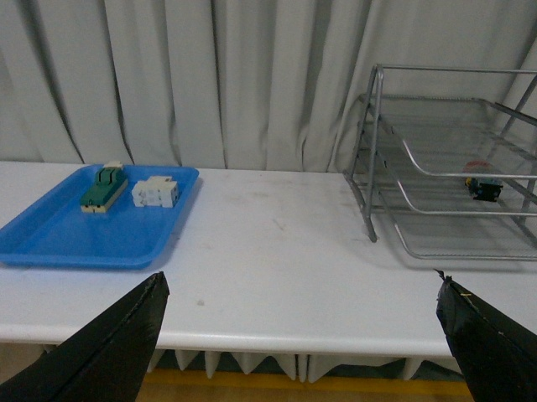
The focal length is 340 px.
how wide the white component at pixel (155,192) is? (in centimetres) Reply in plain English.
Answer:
The white component at pixel (155,192) has a width of 8.4 centimetres.
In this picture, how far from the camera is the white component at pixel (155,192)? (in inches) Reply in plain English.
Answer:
The white component at pixel (155,192) is at a depth of 24.7 inches.
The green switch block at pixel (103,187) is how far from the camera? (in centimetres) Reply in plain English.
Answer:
The estimated depth of the green switch block at pixel (103,187) from the camera is 64.2 centimetres.
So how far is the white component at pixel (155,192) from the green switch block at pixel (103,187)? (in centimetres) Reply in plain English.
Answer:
Measured in 3D, the distance from the white component at pixel (155,192) to the green switch block at pixel (103,187) is 10.7 centimetres.
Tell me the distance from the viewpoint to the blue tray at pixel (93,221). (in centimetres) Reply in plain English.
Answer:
From the viewpoint of this photo, the blue tray at pixel (93,221) is 59.5 centimetres away.
